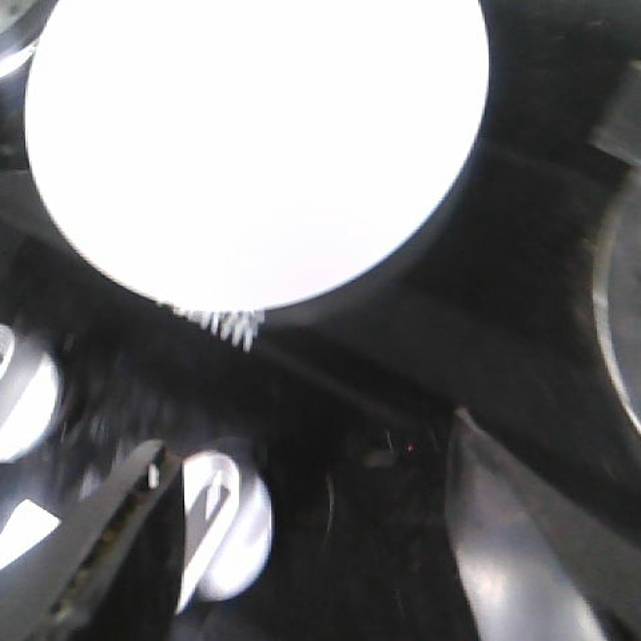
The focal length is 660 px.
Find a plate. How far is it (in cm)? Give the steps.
Pixel: (258, 140)
Edges: (30, 161), (466, 161)
Apparent size = 466 - 30 = 436 px
Real size ≈ 17.0 cm
Depth = focal length * real size / apparent size = 660 * 17.0 / 436 = 25.7 cm
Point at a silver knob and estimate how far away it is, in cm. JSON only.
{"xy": [218, 522], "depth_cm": 20.5}
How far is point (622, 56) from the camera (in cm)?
25.2
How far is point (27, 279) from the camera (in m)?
0.276
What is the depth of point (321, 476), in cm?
23.9
